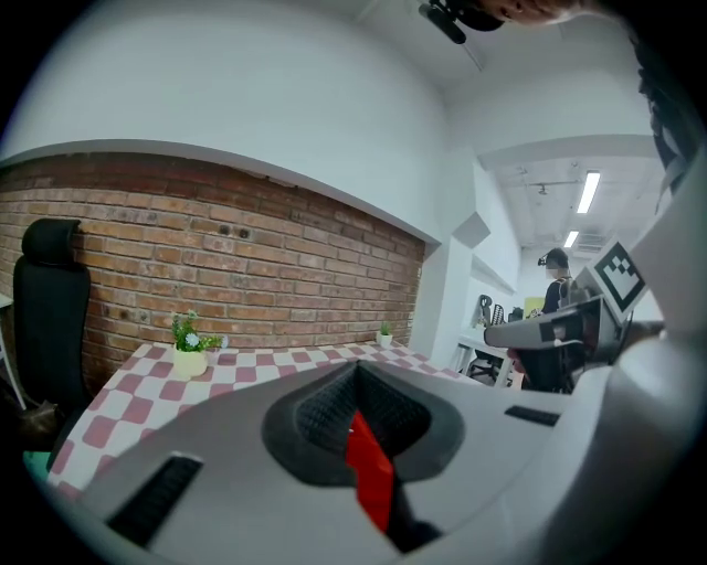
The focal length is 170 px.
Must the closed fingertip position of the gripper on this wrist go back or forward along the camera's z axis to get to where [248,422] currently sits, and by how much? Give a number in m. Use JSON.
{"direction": "back", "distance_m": 0.069}

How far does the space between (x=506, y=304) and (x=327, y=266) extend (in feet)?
16.21

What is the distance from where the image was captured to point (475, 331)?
4.540ft

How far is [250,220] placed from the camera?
0.54 meters

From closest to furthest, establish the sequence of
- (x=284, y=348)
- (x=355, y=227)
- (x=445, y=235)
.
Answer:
(x=284, y=348), (x=355, y=227), (x=445, y=235)

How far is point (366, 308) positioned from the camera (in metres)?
0.89

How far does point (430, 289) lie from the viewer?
3.500 feet

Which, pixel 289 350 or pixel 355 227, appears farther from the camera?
pixel 355 227

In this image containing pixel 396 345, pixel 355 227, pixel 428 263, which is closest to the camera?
pixel 355 227

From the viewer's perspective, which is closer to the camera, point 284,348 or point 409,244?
point 284,348

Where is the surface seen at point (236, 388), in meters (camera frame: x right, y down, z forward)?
(-0.323, 0.296, 0.352)

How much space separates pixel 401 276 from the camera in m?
1.03

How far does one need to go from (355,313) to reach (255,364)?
20.20 inches

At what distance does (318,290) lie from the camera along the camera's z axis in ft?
2.38

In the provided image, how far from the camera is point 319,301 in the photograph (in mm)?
735

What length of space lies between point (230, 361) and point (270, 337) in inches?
7.33

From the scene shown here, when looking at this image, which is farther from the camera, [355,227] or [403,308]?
[403,308]

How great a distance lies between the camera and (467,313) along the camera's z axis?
1.78 meters

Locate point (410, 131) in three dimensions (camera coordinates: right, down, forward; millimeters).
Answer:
(333, -902, 773)

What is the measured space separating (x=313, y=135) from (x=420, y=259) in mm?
966

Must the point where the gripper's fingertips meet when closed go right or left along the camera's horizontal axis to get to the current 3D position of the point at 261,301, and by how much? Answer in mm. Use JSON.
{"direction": "left", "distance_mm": 372}

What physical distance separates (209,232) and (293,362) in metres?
0.56

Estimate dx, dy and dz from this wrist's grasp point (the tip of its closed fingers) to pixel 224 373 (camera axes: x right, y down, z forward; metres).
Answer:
(-0.404, 0.228, 0.281)

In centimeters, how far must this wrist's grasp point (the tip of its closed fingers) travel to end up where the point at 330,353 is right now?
65.3

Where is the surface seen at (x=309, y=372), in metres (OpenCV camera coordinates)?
(-0.027, 0.055, 0.090)

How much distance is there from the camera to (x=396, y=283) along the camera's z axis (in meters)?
1.00

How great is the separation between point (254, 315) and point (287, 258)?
0.847 ft
